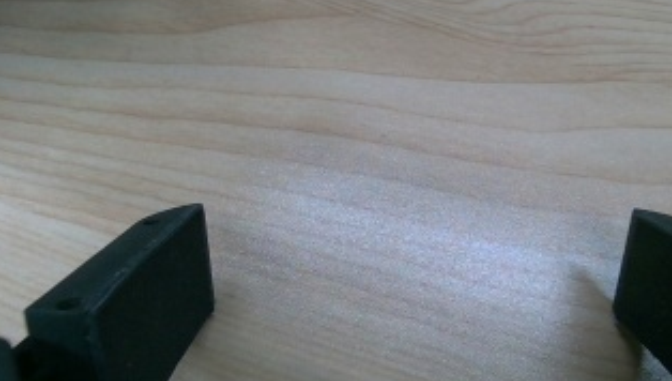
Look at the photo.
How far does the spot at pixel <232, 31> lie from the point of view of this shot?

About 11.2 centimeters.

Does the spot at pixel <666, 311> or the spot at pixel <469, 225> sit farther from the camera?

The spot at pixel <469, 225>.

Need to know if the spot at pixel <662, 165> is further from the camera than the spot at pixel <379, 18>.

No.

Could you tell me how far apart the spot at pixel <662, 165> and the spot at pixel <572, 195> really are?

About 2.1 centimeters.

